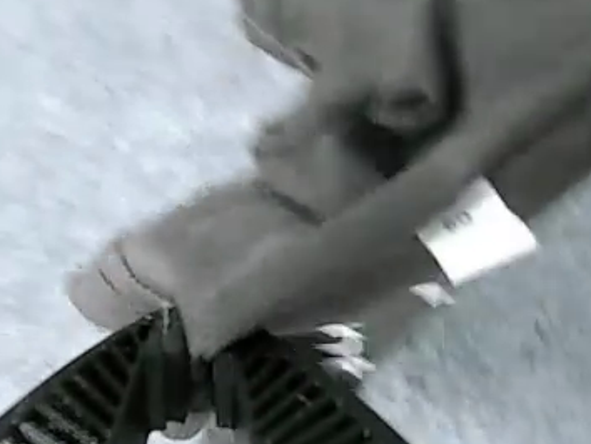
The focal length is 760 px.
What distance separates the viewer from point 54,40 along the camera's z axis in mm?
430

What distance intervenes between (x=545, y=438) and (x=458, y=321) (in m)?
0.052

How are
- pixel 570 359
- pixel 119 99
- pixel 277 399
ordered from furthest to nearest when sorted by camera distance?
pixel 119 99 → pixel 570 359 → pixel 277 399

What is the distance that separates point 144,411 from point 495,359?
8.61 inches

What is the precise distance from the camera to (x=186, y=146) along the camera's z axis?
37.8cm

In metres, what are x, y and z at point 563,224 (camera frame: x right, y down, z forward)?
(0.100, 0.001, 0.297)

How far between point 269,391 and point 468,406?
220 mm

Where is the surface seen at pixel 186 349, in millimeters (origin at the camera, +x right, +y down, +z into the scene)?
(-18, 21, 124)

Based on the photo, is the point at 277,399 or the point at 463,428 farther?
the point at 463,428

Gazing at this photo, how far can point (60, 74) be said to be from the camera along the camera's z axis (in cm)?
42.4

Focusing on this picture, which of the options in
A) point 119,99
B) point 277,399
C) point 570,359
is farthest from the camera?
point 119,99

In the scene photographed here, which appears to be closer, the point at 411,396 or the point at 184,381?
the point at 184,381

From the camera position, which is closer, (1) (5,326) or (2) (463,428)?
(2) (463,428)

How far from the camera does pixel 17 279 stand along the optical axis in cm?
42.4

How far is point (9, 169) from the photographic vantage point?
17.21 inches

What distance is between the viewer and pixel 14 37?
17.52 inches

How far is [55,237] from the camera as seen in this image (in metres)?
0.414

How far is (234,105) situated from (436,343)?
14.5cm

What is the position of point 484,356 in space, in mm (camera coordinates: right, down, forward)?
(74, 53, 308)

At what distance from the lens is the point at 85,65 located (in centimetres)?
41.6

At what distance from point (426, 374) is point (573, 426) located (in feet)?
0.186

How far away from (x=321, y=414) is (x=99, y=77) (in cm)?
34.4

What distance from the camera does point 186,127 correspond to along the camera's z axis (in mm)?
379
